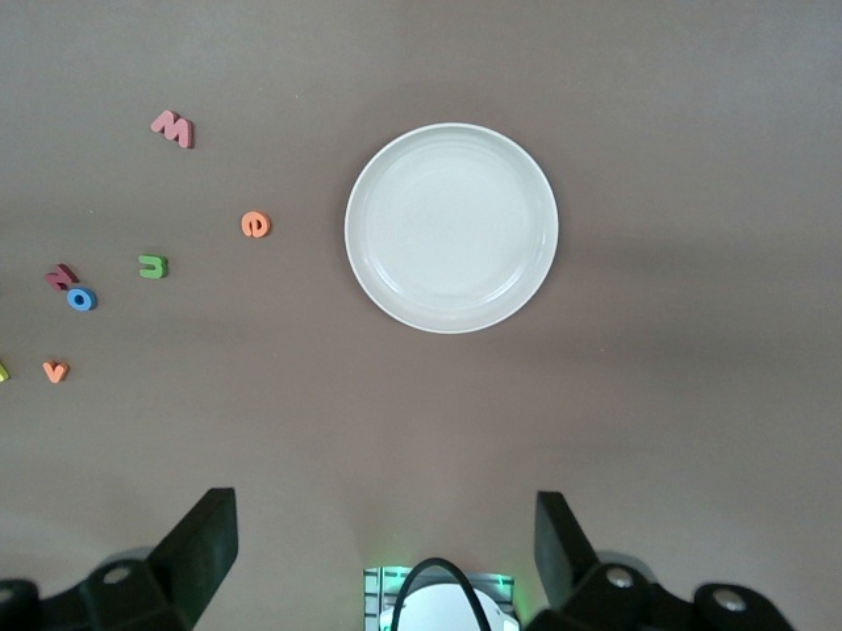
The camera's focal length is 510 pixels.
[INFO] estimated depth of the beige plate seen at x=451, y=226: 19.4 in
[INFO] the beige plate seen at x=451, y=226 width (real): 7.8 in
